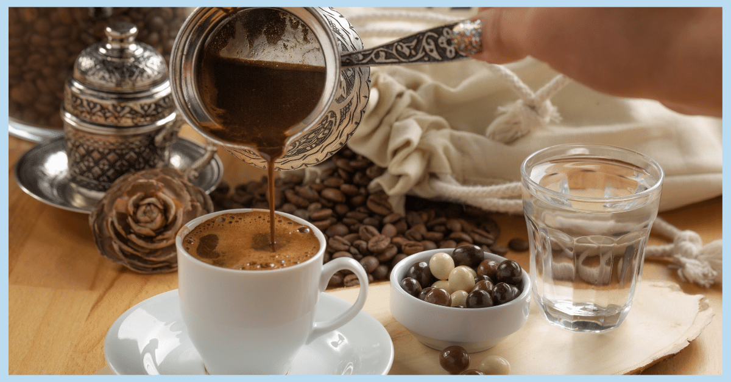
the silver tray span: 11.9 centimeters
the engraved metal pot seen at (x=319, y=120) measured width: 8.6 centimeters
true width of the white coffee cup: 6.6 centimeters
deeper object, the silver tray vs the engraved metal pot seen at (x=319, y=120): the silver tray
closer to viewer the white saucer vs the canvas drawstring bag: the white saucer
